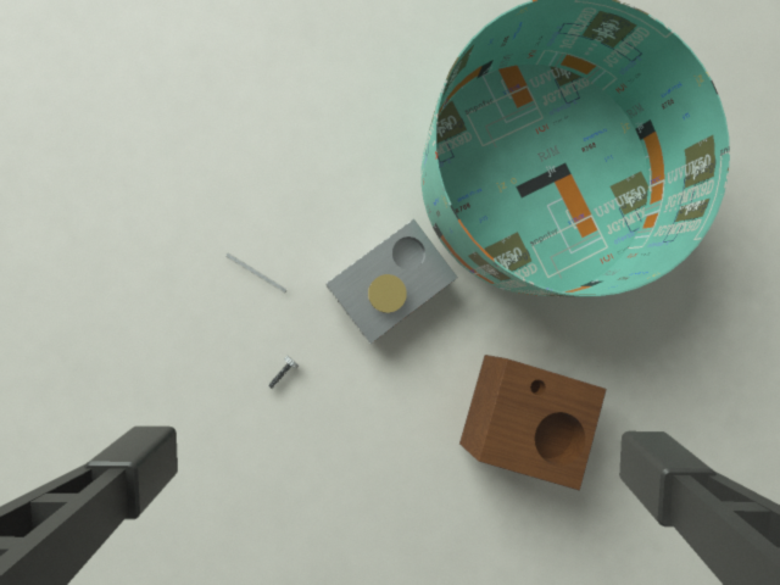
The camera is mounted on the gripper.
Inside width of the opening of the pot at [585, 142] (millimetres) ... 196
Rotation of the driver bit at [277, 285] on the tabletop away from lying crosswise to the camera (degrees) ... 32
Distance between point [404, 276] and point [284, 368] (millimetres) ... 112
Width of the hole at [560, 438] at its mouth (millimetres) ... 36
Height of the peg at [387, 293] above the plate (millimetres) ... 7
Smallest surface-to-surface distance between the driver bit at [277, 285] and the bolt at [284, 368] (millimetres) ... 47
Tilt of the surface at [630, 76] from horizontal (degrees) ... 86
